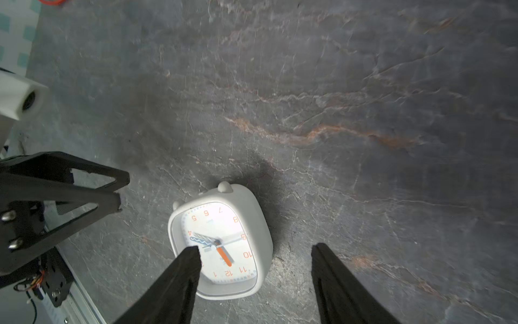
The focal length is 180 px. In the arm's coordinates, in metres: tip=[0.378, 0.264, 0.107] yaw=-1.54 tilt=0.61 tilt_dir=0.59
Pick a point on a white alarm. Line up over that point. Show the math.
White alarm: pixel (220, 223)
Going straight down, the gripper lands at: (288, 214)
Error right in the picture ≈ -0.059 m
Error up in the picture ≈ -0.004 m
Picture right, in the arm's axes = (cos(yaw), sin(yaw)) = (cos(-1.54), sin(-1.54)) = (0.031, -1.000)
Picture up, in the arm's axes = (-sin(yaw), cos(yaw)) = (1.000, 0.031)
Move = error right × picture right + error up × picture up = -0.059 × (0.031, -1.000) + (-0.004) × (1.000, 0.031) = (-0.006, 0.059) m
Target = tip + move = (0.378, 0.264) + (-0.006, 0.059) = (0.372, 0.323) m
Distance to move = √((-0.006)² + 0.059²) = 0.059 m
Lined up to begin with (within 0.02 m)? 0.059 ≥ 0.02, so no
